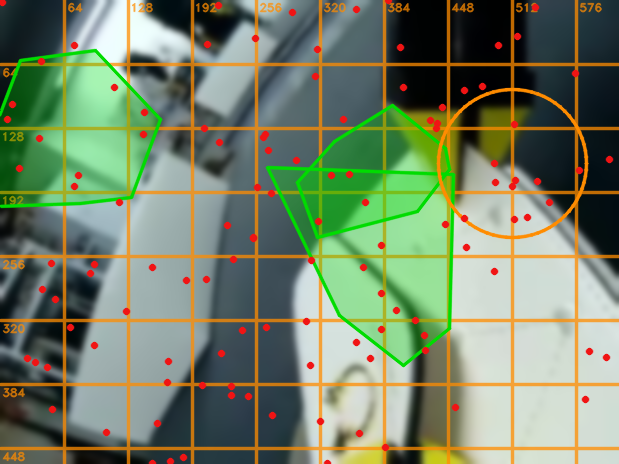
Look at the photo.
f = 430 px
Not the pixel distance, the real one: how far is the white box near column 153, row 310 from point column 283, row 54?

931 millimetres

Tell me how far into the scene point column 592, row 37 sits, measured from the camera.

189 millimetres

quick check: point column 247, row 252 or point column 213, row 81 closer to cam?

Point column 247, row 252

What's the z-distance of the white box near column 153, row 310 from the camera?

469 millimetres

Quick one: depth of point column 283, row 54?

1172 millimetres

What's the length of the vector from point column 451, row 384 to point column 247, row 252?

415 millimetres

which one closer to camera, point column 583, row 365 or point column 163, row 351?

Point column 583, row 365

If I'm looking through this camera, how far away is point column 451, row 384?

115 millimetres

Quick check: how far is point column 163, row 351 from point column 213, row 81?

1236 millimetres

